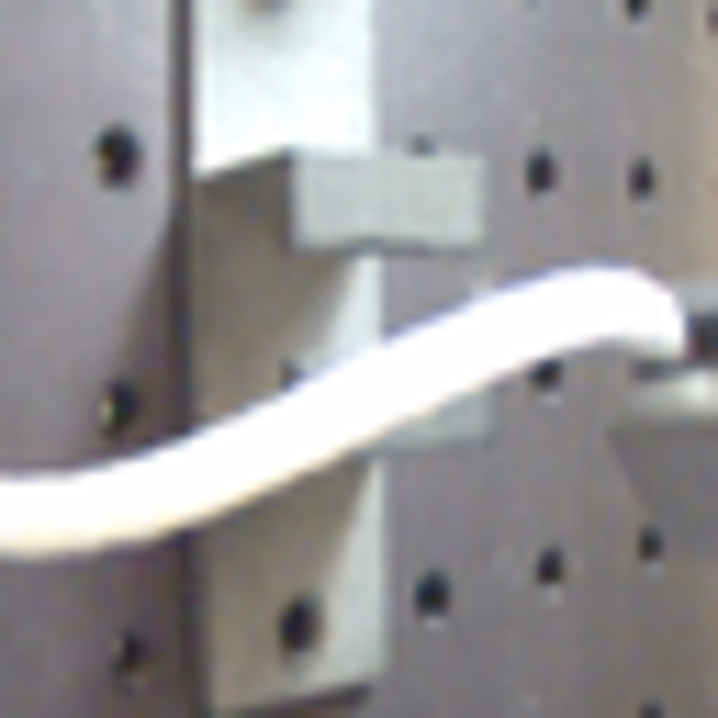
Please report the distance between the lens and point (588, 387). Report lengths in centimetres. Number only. 19.7
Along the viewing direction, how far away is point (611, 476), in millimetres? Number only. 200
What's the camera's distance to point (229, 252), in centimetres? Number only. 15.3
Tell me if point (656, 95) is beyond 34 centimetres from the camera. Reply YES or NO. NO
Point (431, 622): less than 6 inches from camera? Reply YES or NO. NO
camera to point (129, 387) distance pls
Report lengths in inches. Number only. 6.1
